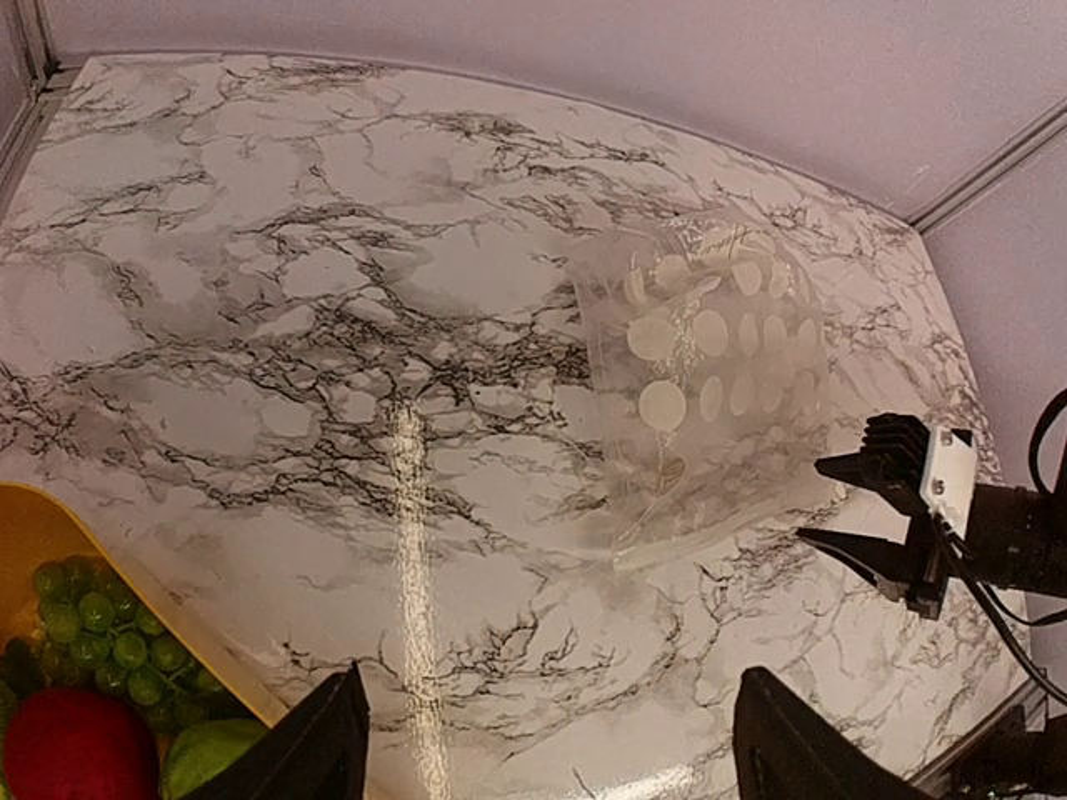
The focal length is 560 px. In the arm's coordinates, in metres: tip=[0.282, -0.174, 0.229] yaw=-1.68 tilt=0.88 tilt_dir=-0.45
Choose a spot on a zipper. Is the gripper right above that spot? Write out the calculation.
Zipper: pixel (717, 527)
Where the gripper would land: (400, 649)
Offset right in the picture ≈ 0.222 m
Offset up in the picture ≈ 0.082 m
Picture right, in the arm's axes = (cos(yaw), sin(yaw)) = (cos(-1.68), sin(-1.68)) = (-0.109, -0.994)
Picture up, in the arm's axes = (-sin(yaw), cos(yaw)) = (0.994, -0.109)
Move = offset right * picture right + offset up * picture up = 0.222 * (-0.109, -0.994) + 0.082 * (0.994, -0.109) = (0.057, -0.230) m
New position = tip + move = (0.282, -0.174) + (0.057, -0.230) = (0.339, -0.404) m
Distance to move = sqrt(0.057^2 + (-0.230)^2) = 0.237 m
Lined up (within 0.02 m)? 0.237 >= 0.02, so no
